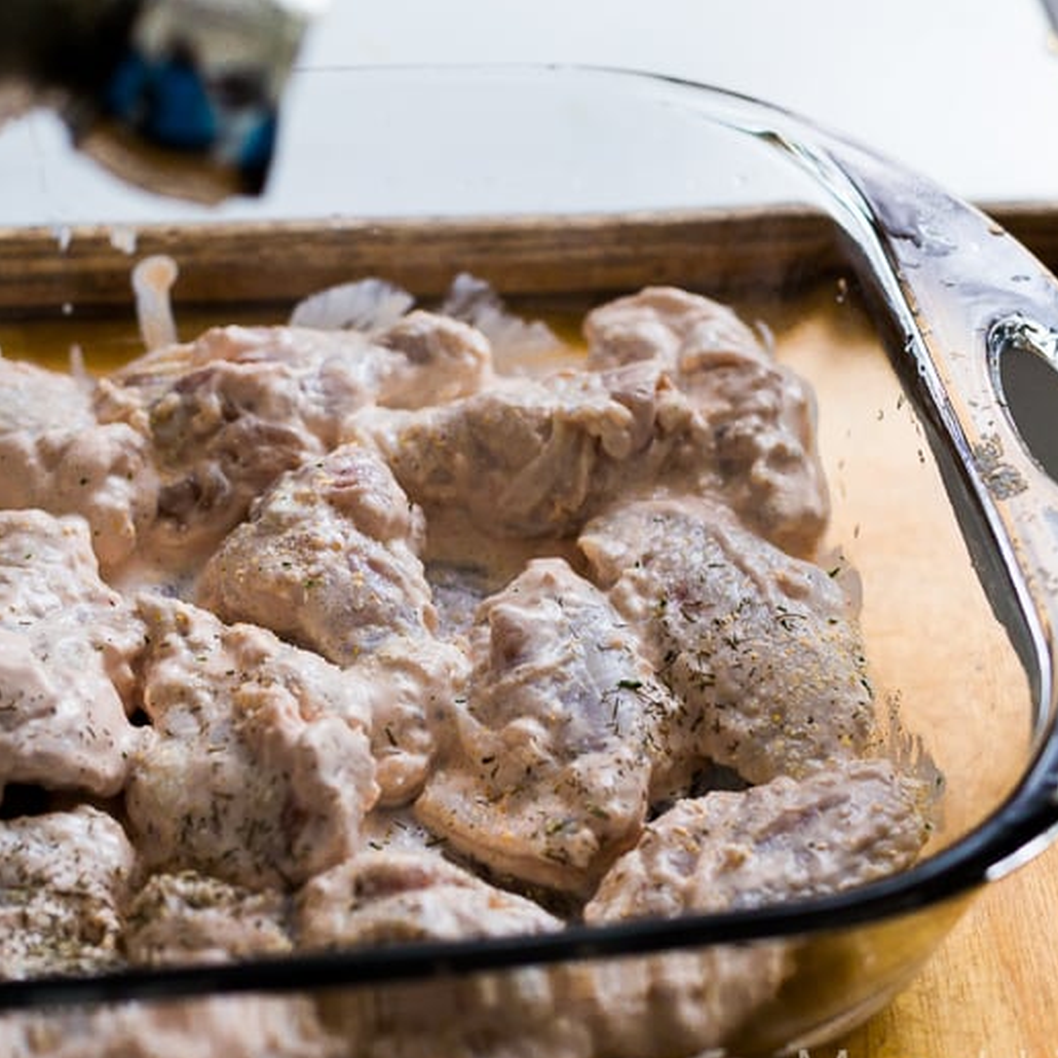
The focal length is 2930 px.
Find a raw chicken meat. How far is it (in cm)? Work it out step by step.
Location: (617, 434)
Opposite edges: (354, 438), (810, 409)
Size in pixels = √((810 − 354)² + (438 − 409)²) = 457 px
True size ≈ 8.8 cm
Depth = focal length × true size ÷ size in pixels = 2930 × 8.8 ÷ 457 = 56.4 cm
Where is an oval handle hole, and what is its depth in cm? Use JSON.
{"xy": [1050, 420], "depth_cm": 67.0}
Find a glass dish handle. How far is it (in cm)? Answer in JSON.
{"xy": [1007, 489], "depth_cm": 51.8}
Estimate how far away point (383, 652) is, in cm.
52.7
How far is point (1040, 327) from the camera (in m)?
0.539
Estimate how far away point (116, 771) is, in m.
0.500
